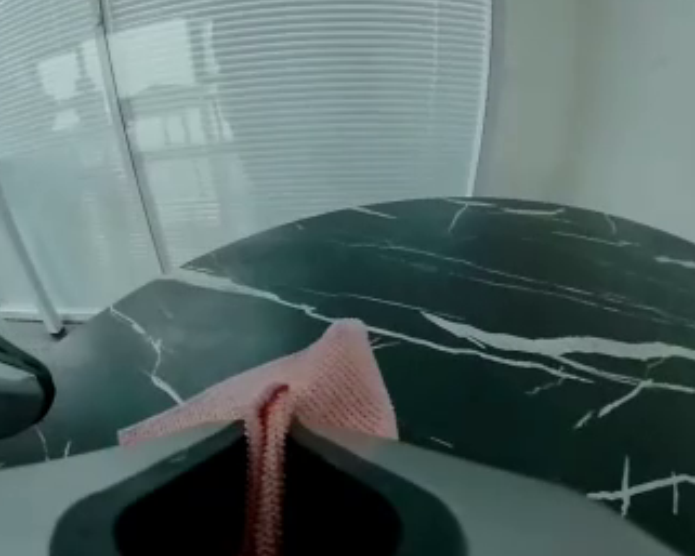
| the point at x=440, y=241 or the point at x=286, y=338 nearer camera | The point at x=286, y=338 |
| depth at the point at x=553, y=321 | 21.0 cm |
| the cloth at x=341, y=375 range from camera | 12.5 cm |
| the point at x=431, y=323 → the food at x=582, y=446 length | Not visible |
